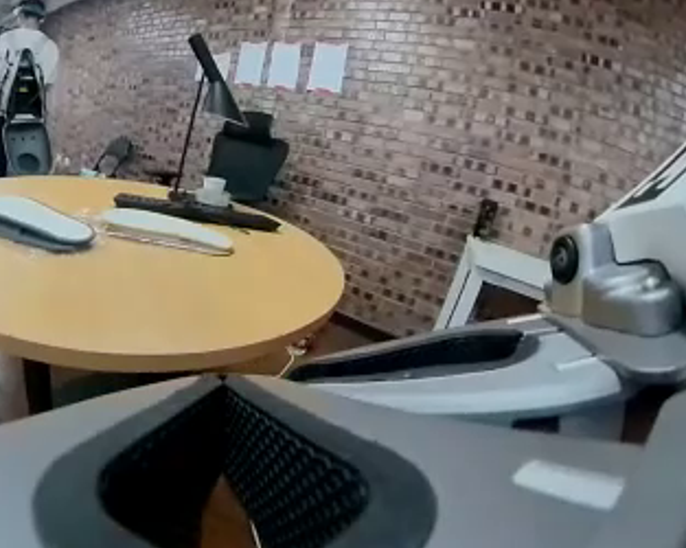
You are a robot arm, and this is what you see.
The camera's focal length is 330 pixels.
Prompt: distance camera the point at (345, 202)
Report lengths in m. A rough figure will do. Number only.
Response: 2.0

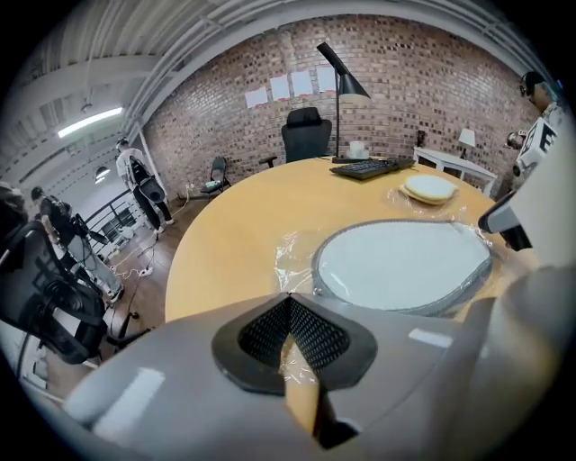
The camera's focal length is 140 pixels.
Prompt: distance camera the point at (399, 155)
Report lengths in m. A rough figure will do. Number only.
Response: 1.2

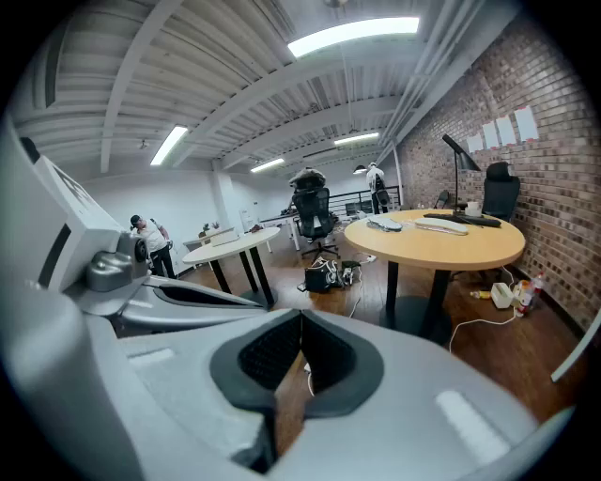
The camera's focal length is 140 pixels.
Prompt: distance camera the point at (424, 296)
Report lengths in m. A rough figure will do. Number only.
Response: 1.0

